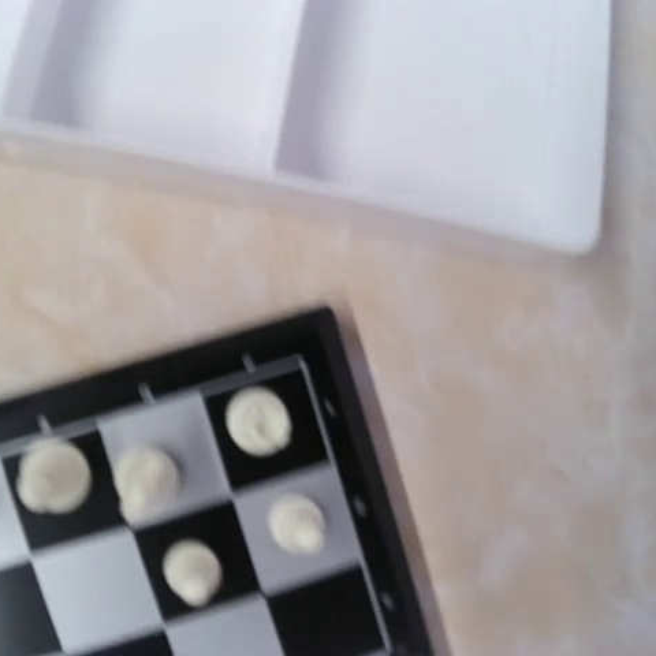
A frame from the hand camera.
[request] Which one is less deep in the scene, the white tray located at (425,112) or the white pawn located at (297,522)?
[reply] white pawn
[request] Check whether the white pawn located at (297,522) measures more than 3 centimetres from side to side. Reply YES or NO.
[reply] NO
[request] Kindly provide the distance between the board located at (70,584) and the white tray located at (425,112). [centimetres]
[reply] 19
